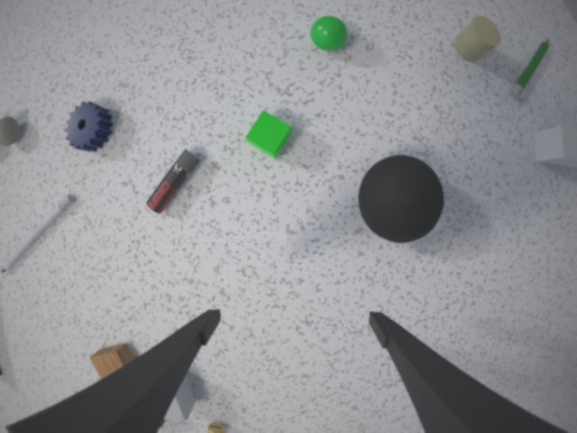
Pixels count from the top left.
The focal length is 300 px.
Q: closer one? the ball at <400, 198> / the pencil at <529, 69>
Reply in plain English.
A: The nearer one is the ball.
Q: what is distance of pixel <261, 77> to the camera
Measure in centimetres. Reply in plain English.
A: Depth: 20.9 cm.
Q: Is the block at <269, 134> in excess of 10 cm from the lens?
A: yep
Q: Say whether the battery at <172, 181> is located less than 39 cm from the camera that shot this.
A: yep
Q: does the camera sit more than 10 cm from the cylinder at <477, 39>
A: yep
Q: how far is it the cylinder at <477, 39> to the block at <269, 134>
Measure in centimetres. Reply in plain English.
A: roughly 18.2 cm
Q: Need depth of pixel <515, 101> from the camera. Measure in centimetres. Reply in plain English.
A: I'd estimate 20.6 cm.
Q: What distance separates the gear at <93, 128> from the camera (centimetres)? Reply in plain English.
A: The camera is 19.3 cm from the gear at <93, 128>.
